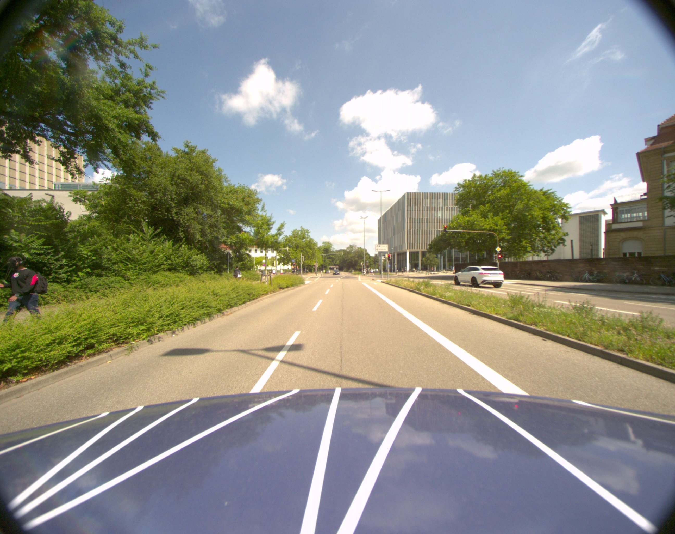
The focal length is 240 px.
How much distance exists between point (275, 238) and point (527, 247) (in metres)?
38.8

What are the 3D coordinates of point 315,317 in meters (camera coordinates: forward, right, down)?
(8.15, -0.80, 1.64)

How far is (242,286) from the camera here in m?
10.9

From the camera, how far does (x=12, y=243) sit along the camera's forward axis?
7277 millimetres

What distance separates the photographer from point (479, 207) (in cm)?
3523

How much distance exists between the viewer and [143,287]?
41.2 feet

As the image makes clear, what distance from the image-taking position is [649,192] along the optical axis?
2829 centimetres

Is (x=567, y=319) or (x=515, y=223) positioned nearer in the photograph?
(x=567, y=319)

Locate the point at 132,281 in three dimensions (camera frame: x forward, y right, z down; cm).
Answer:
(1223, -1065, 64)

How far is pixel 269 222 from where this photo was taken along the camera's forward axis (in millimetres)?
15138

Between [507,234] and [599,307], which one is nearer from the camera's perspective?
[599,307]

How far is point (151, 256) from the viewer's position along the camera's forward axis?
14.5m

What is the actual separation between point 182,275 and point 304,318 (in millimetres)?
12457

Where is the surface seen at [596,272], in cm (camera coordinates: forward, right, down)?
(2137, 2321, 28)

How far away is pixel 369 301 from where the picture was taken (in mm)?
11425

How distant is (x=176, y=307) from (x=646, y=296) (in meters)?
23.8

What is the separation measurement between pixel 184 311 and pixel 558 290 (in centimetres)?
2322

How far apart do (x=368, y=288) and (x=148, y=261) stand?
14.1 metres

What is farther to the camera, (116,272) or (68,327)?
(116,272)

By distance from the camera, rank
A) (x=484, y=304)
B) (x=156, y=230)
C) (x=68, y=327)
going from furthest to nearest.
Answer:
(x=156, y=230) → (x=484, y=304) → (x=68, y=327)

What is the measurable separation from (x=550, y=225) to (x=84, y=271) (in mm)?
42876

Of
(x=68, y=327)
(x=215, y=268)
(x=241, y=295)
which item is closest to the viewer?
(x=68, y=327)

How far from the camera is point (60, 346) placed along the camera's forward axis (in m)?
3.66
